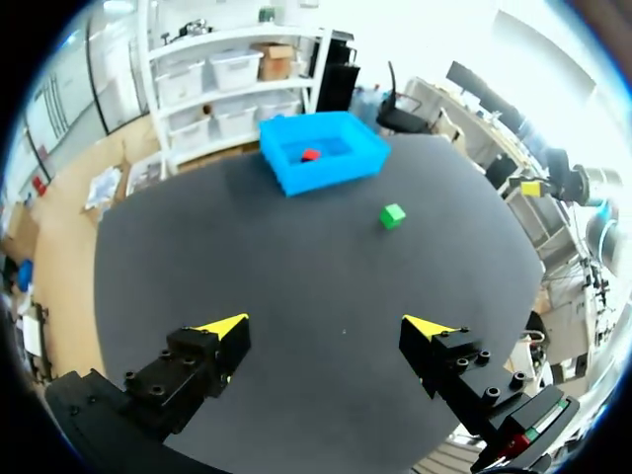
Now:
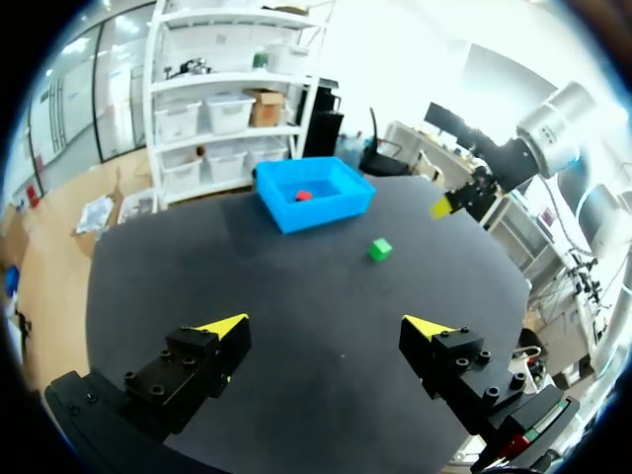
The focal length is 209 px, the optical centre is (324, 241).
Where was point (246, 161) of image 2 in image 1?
[256, 115]
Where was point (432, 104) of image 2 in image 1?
[454, 62]
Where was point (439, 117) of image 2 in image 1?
[462, 76]
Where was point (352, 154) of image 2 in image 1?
[369, 107]
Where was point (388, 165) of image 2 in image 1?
[406, 121]
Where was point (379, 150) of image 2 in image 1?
[398, 104]
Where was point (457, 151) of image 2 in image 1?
[479, 113]
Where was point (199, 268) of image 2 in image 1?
[201, 240]
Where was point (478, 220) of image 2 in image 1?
[496, 188]
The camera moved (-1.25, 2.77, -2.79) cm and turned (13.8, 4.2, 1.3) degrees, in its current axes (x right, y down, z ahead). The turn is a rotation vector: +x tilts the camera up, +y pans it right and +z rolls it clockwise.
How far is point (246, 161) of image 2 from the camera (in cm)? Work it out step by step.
Same point in image 1: (256, 115)
Lens distortion: too large to triangulate
Depth by eye ≈ 146.0 cm
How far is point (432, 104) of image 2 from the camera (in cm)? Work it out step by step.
Same point in image 1: (454, 62)
Lens distortion: too large to triangulate
Depth by eye ≈ 233.5 cm
